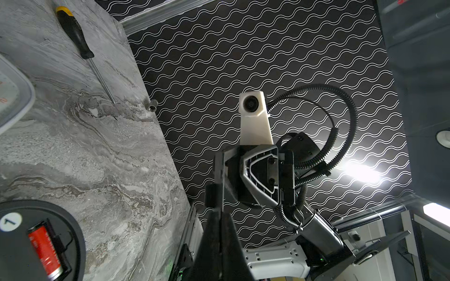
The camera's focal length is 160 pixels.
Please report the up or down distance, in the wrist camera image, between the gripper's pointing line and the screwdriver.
12.8 cm up
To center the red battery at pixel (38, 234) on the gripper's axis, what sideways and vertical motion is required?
16.6 cm left, then 5.4 cm down
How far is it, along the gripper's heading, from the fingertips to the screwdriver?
~29.9 cm
